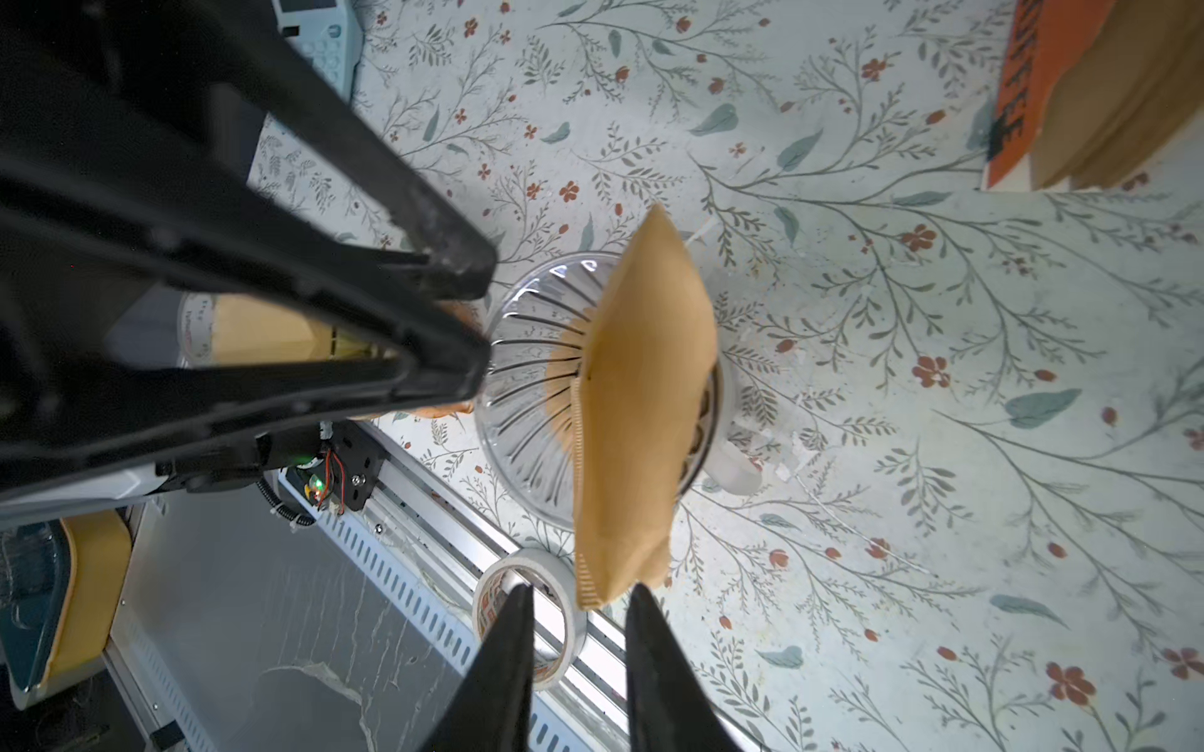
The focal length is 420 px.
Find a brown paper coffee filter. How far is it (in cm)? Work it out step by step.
Location: (649, 351)
Endpoints: (590, 608), (676, 230)
Apparent size = √((676 − 590)² + (608 − 230)²) = 388 px
Actual size ≈ 12.7 cm
Distance = focal length × actual size / apparent size = 420 × 12.7 / 388 = 13.7 cm
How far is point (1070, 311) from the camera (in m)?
0.227
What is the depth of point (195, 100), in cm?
7.9
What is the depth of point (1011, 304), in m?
0.237
